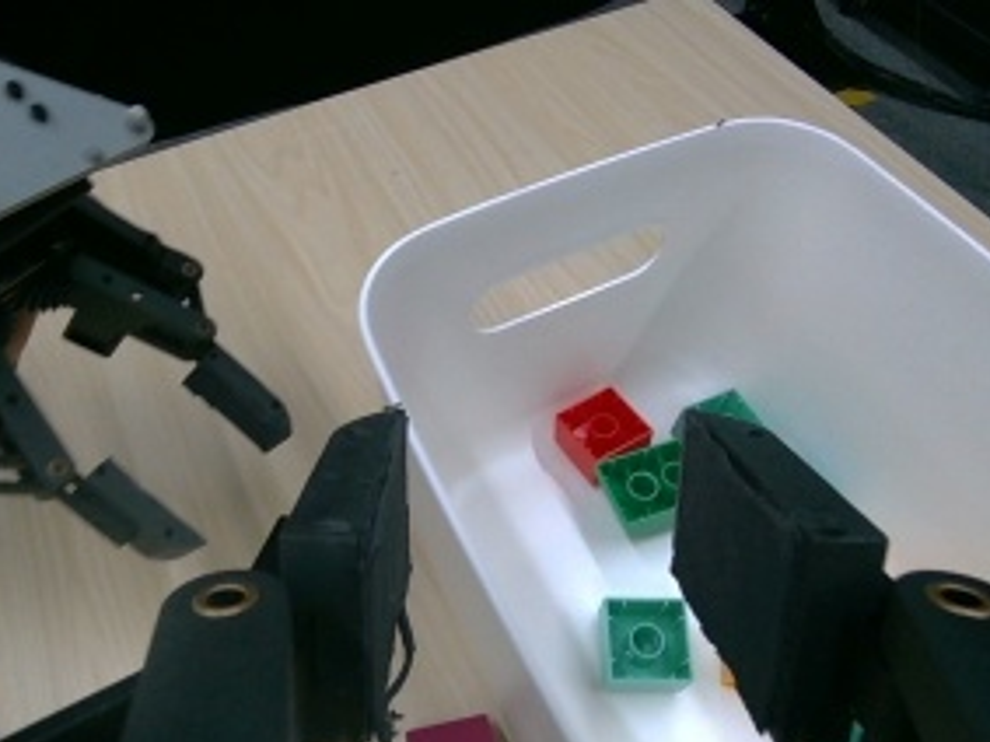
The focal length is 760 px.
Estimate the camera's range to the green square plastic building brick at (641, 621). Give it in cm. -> 29.5 cm
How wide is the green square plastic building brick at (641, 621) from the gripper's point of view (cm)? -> 3.2 cm
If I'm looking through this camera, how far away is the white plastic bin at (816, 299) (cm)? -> 29.1 cm
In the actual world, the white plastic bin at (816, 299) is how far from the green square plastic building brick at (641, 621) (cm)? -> 14.1 cm
